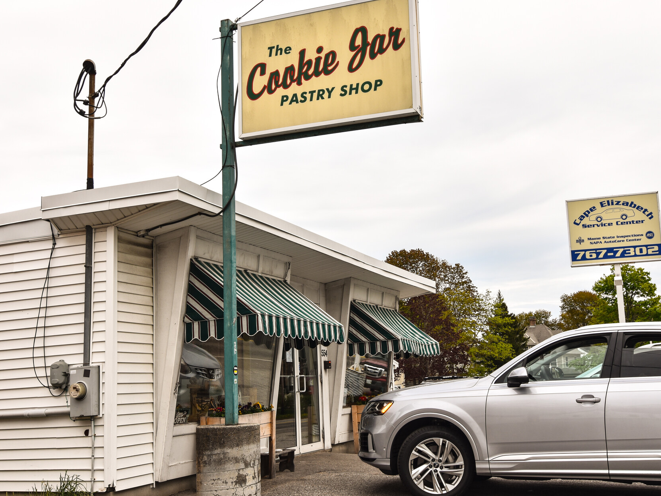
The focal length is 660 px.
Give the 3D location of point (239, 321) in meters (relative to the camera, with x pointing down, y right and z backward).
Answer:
(0.89, -1.10, -7.96)

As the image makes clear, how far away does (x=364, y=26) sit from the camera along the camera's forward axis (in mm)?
7227

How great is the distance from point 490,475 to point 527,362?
122 cm

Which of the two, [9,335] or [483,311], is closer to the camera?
[9,335]

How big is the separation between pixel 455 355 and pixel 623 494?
38.0m

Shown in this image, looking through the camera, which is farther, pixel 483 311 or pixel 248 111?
pixel 483 311

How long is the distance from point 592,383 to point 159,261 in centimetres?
515

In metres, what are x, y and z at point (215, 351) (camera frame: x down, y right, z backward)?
(1.43, -1.59, -9.15)

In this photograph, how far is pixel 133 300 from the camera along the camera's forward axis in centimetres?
775

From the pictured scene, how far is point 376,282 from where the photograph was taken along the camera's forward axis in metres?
14.4

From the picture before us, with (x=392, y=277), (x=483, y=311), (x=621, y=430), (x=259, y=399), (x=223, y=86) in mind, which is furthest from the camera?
(x=483, y=311)

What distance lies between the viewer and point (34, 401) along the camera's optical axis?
25.0 feet

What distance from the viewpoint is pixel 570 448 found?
255 inches

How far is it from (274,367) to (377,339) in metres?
2.94

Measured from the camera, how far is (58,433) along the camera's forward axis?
7.37m

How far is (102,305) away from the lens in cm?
740

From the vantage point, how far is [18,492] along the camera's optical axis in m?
7.51

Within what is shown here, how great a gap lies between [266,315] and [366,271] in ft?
16.2

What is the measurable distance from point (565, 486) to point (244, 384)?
15.1 feet

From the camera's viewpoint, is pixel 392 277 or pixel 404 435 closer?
pixel 404 435

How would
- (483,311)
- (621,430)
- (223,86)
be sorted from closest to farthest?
1. (621,430)
2. (223,86)
3. (483,311)

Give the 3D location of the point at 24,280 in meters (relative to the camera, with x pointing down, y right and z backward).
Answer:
(0.39, -3.69, -7.98)

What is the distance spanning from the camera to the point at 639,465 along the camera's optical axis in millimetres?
6227
